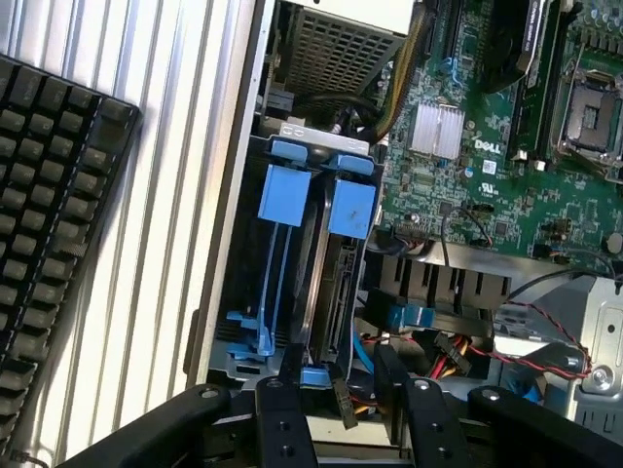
Of the case wall @ (226, 253) and the spot at (76, 401), the camera is farther from the spot at (76, 401).
Relative to the camera, the ribbed counter @ (166, 195) sits at a depth of 13.0 inches.
The keyboard @ (49, 245) is at a depth of 11.3 inches.
The ribbed counter @ (166, 195) and the disk @ (331, 293) are 7.9 inches apart.
Looking through the camera, the disk @ (331, 293) is about 7.7 inches away.
The spot at (499, 19) has a depth from the camera of 12.5 inches.
